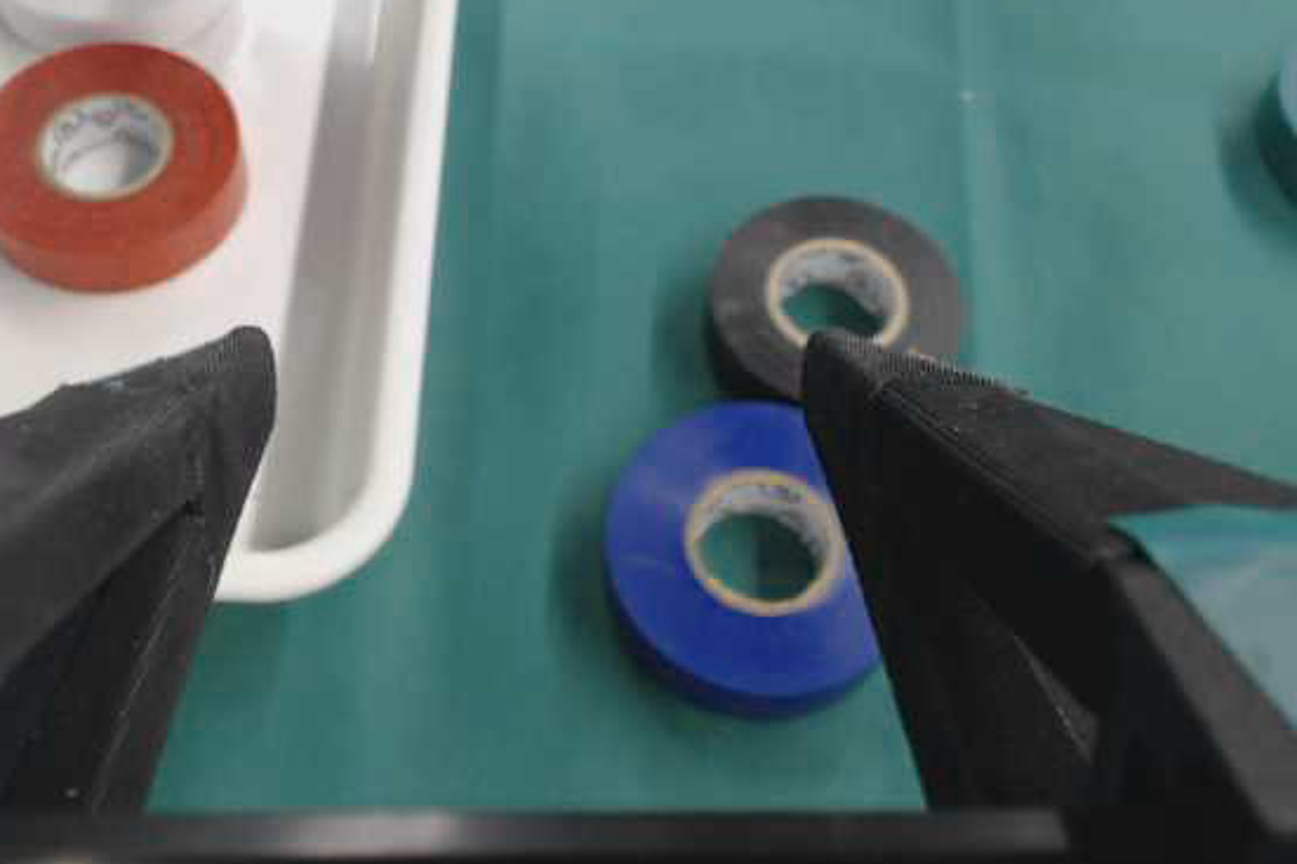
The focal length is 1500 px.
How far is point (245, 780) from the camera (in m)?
0.344
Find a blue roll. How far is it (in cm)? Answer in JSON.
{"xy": [740, 655], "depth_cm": 34.2}
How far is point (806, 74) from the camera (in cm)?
46.4
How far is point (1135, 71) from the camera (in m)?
0.467
